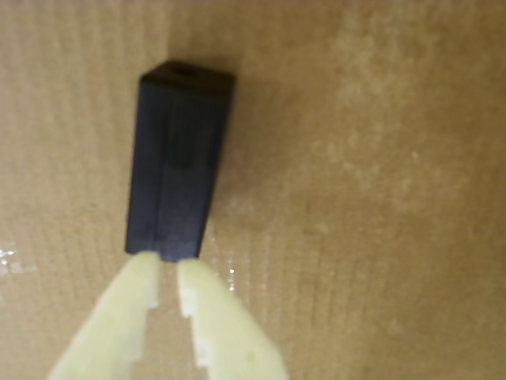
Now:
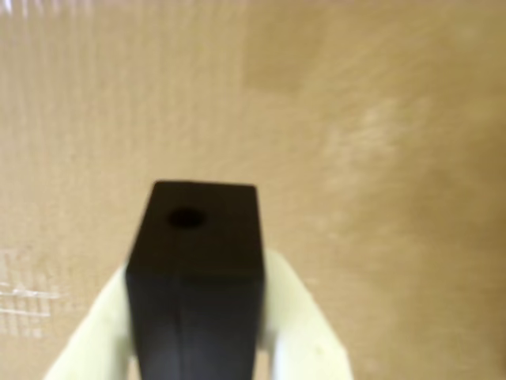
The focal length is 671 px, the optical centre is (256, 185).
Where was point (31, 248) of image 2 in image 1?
out of view
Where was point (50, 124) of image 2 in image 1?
out of view
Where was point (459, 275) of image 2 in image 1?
out of view
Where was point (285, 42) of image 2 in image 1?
out of view
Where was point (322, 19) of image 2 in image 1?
out of view
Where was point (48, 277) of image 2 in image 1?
out of view
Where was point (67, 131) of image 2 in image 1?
out of view
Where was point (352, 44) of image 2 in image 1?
out of view
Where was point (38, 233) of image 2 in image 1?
out of view
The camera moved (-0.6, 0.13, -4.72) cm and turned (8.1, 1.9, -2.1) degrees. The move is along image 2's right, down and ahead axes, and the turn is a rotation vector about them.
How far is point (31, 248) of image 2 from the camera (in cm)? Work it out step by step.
Match in image 1: out of view, so can't triangulate
Estimated depth ≈ 17.3 cm
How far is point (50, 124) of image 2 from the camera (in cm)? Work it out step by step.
Match in image 1: out of view, so can't triangulate
Estimated depth ≈ 16.3 cm
